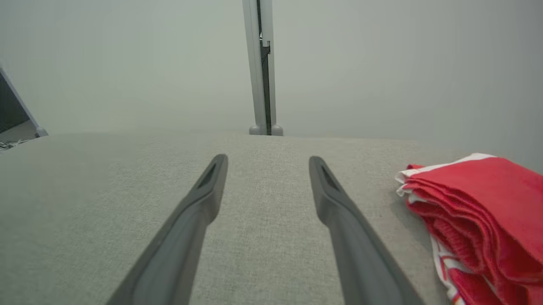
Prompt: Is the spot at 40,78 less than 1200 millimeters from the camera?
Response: yes

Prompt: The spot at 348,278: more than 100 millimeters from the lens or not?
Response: no

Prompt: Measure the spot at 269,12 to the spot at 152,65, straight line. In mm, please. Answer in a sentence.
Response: The straight-line distance between the spot at 269,12 and the spot at 152,65 is 391 millimeters.

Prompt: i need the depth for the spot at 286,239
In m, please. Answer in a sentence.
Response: Relative to the camera, the spot at 286,239 sits at a depth of 0.203 meters.

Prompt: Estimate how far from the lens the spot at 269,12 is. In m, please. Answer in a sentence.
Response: From the lens, the spot at 269,12 is about 0.538 meters away.

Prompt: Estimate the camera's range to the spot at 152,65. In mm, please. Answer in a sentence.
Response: Relative to the camera, the spot at 152,65 sits at a depth of 647 millimeters.

